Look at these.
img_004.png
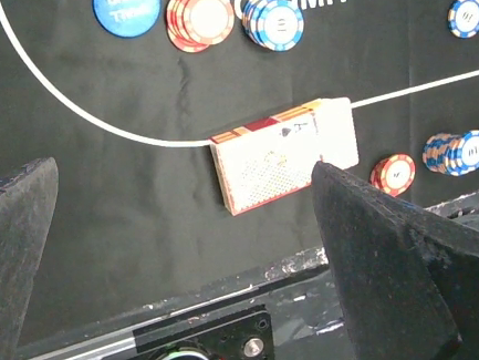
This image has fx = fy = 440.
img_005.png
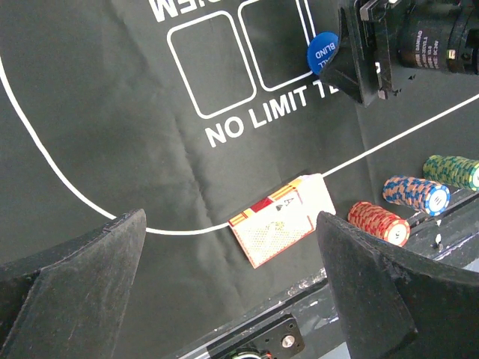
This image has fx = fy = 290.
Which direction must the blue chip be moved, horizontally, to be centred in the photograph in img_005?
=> Left
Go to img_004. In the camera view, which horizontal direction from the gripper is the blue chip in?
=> Right
